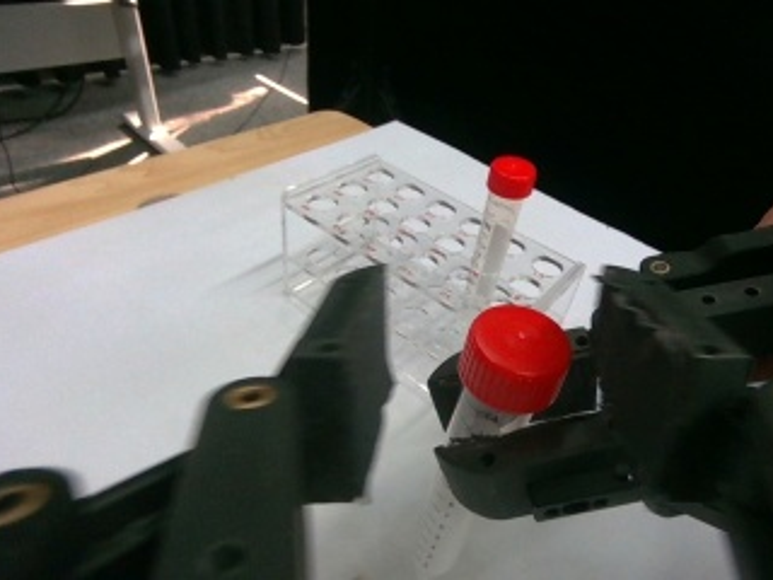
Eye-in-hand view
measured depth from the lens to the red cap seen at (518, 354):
10 centimeters.
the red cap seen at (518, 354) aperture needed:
2 centimeters.
